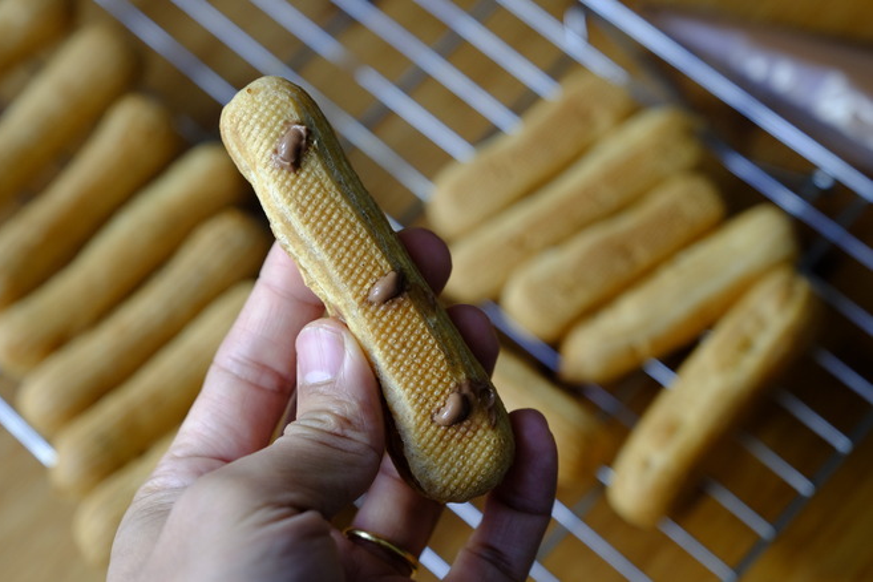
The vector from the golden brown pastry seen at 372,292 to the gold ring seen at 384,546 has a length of 3 in.
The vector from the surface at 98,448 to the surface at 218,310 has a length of 2 in.
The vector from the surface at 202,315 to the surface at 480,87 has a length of 5 in.
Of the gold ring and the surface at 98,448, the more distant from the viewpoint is the surface at 98,448.
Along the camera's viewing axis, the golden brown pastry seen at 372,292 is 15 in out.
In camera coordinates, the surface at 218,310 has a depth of 21 in.
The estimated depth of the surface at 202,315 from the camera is 21 in.
